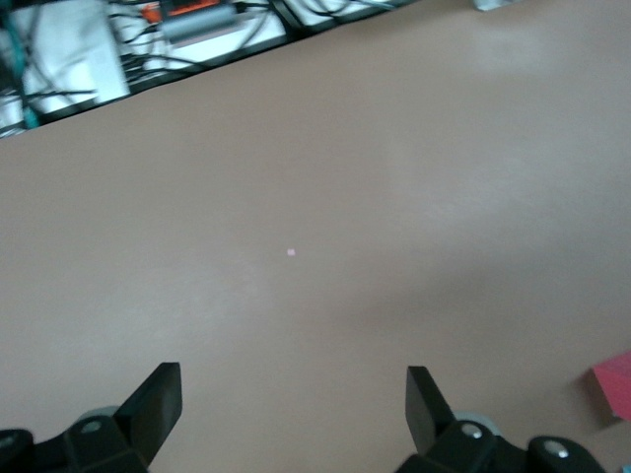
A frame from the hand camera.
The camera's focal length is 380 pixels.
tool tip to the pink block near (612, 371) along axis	25.0 cm
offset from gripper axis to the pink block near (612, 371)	right: 33.8 cm; down: 10.6 cm
